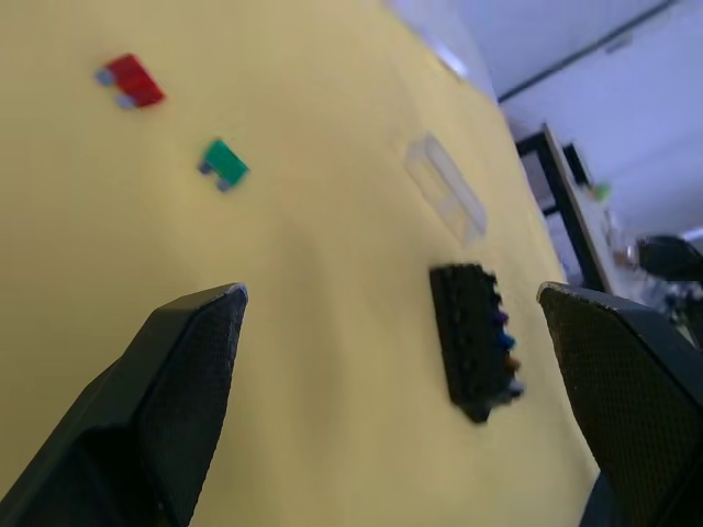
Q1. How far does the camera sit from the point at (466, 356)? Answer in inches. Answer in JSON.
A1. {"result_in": 10.3}

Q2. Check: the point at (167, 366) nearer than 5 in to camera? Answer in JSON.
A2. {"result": true}

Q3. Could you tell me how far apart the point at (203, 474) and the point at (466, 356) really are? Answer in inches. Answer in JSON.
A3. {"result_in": 8.3}

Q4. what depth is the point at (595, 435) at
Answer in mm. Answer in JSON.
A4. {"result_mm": 78}

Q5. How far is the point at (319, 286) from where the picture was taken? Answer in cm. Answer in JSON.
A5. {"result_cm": 19.6}

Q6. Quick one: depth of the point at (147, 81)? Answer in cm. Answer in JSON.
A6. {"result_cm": 15.6}

